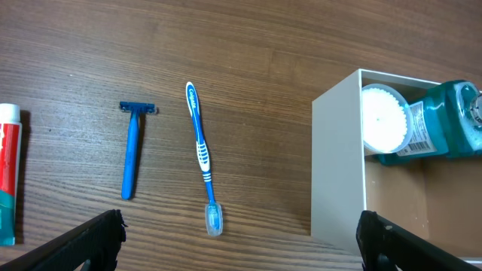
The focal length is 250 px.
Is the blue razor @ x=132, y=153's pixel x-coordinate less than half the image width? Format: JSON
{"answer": "yes"}
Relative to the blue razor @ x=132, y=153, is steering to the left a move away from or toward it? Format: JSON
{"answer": "toward"}
